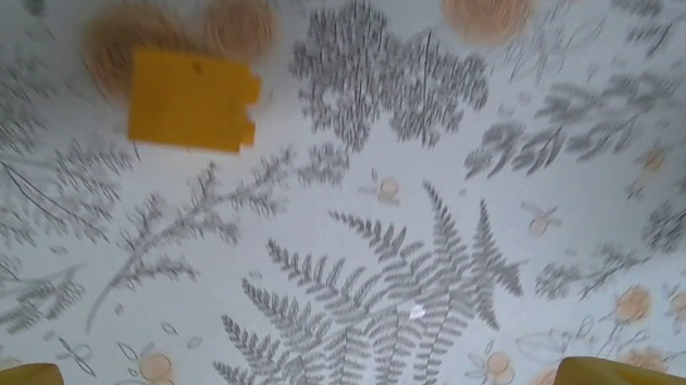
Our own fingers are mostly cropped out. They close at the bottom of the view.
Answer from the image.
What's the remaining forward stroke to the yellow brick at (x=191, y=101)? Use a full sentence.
The along-axis distance from the fingertips to the yellow brick at (x=191, y=101) works out to 9.5 cm.
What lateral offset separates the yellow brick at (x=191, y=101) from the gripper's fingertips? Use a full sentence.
For the fingers to line up with the yellow brick at (x=191, y=101), the hand should shift 3.9 cm left.
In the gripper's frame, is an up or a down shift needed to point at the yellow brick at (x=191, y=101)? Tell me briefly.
The gripper should go up.
